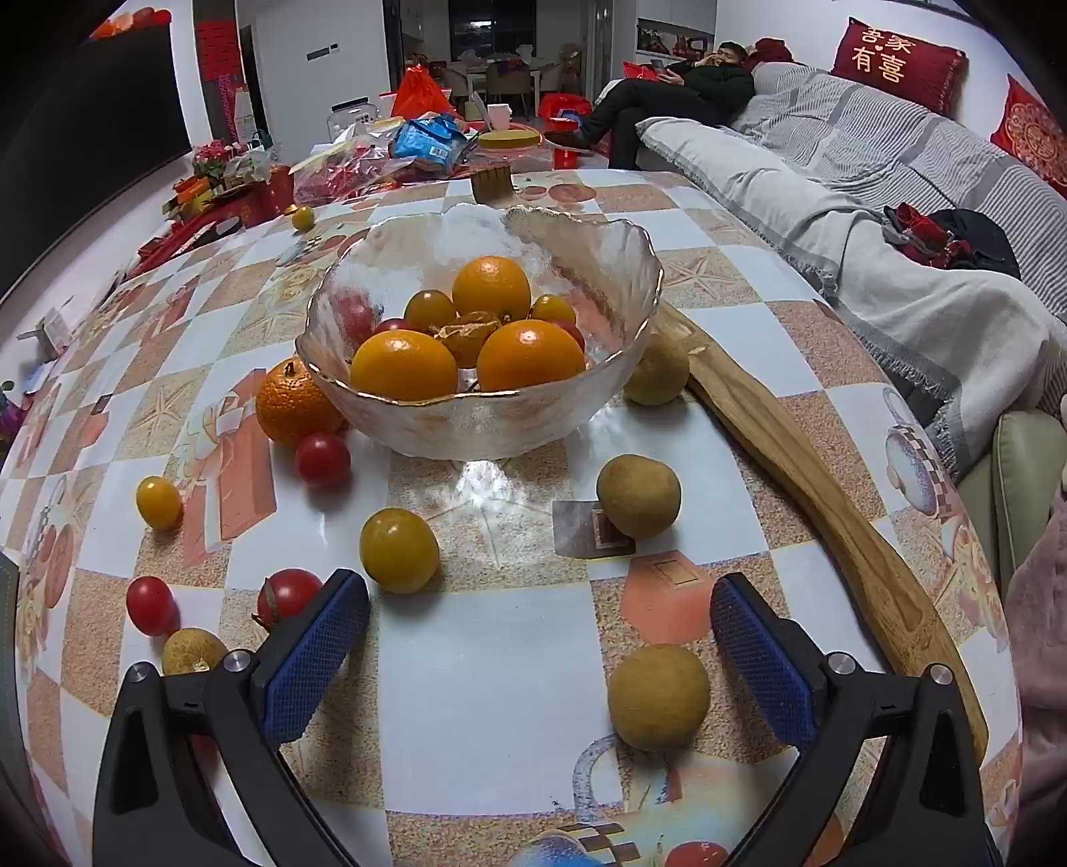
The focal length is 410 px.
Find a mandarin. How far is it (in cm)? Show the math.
Position in the image: (531, 350)
Endpoints: (477, 362), (577, 343)
Size in pixels = sqrt((577 - 477)^2 + (362 - 343)^2) = 102 px
True size: about 3.3 cm
Distance = focal length * true size / size in pixels = 410 * 3.3 / 102 = 13.3 cm
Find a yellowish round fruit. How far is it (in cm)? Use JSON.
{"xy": [657, 690], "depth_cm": 7.8}
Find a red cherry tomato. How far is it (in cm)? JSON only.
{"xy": [324, 461], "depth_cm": 12.4}
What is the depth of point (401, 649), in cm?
10.3
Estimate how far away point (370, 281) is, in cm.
15.4
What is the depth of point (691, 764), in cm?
8.2
